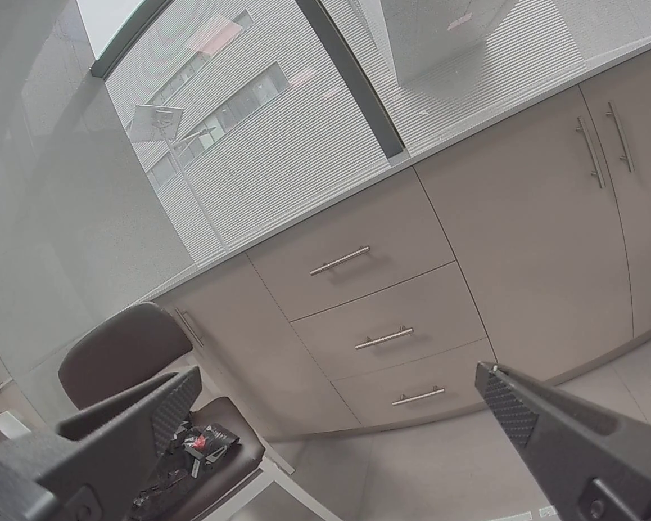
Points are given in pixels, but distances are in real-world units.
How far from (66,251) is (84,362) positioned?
54.8 centimetres

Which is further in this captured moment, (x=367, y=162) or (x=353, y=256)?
(x=367, y=162)

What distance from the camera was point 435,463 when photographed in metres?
0.73

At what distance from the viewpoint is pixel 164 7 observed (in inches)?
37.54

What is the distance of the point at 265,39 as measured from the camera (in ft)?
2.93

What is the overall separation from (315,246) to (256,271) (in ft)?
0.58

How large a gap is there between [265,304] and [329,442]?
646mm

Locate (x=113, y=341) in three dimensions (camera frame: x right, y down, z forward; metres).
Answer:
(-0.588, 0.239, 0.700)

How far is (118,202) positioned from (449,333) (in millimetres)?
1469

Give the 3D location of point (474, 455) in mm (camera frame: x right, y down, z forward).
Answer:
(405, 551, 678)

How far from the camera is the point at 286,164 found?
1.08 metres

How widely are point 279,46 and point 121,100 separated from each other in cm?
99.5

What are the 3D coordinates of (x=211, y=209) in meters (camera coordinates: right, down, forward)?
(-0.534, -0.228, 1.285)

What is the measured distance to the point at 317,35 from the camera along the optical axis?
0.81 meters

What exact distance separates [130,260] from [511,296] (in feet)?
4.72

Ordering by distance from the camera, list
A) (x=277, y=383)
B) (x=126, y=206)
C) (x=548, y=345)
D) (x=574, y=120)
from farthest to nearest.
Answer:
1. (x=126, y=206)
2. (x=277, y=383)
3. (x=548, y=345)
4. (x=574, y=120)

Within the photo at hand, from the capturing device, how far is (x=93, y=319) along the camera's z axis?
3.127 feet

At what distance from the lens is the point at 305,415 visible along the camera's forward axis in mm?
916

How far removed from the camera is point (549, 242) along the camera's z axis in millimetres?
501

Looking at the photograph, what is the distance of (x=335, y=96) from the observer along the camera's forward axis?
0.92 m

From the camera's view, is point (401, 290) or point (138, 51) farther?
point (138, 51)

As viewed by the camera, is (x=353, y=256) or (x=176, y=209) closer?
(x=353, y=256)

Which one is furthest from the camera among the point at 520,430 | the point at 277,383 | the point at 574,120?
the point at 277,383
